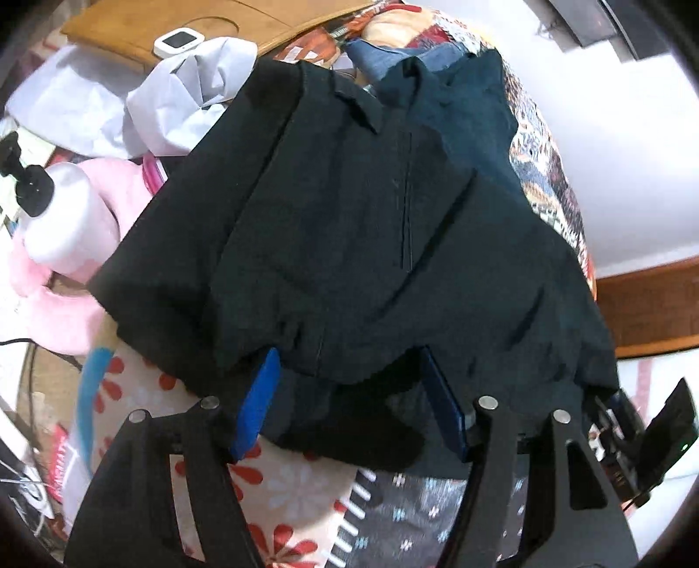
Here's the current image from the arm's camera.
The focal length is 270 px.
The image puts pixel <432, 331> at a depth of 12.4 centimeters.
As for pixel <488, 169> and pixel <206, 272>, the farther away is pixel <488, 169>.
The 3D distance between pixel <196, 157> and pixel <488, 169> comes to 32.4 centimeters.
